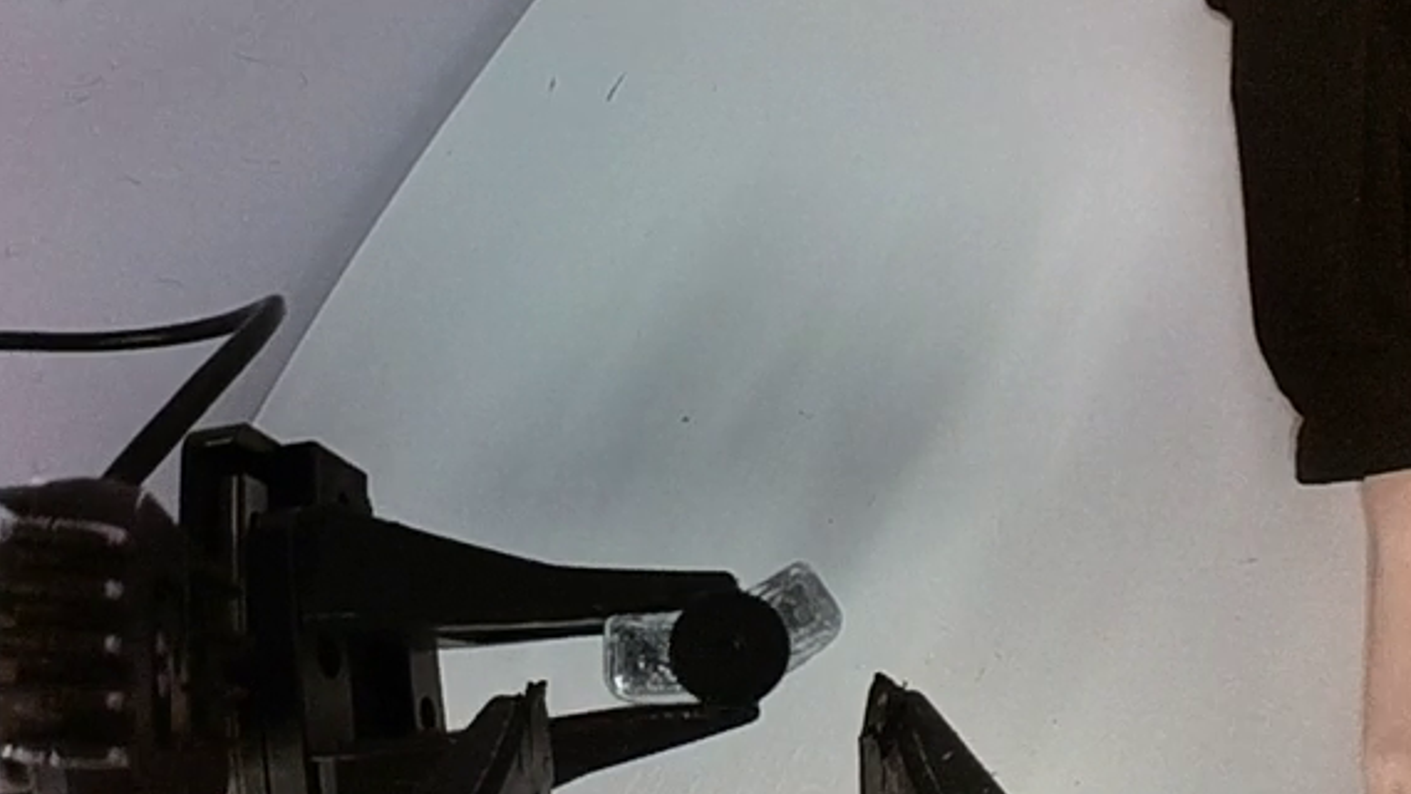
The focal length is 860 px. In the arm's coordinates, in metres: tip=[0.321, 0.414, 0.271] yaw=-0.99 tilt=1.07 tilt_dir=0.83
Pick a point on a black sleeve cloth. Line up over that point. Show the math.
Black sleeve cloth: pixel (1380, 155)
Spot straight below the gripper: (987, 735)
Error right in the image ≈ 0.221 m
Error up in the image ≈ 0.198 m
Image right, in the arm's axes = (cos(yaw), sin(yaw)) = (cos(-0.99), sin(-0.99)) = (0.549, -0.836)
Image up, in the arm's axes = (-sin(yaw), cos(yaw)) = (0.836, 0.549)
Move = error right × image right + error up × image up = 0.221 × (0.549, -0.836) + 0.198 × (0.836, 0.549) = (0.287, -0.076) m
New position = tip + move = (0.321, 0.414) + (0.287, -0.076) = (0.608, 0.338) m
Length of the move = √(0.287² + (-0.076)²) = 0.297 m
Lined up before the move (within 0.02 m)? 0.297 ≥ 0.02, so no
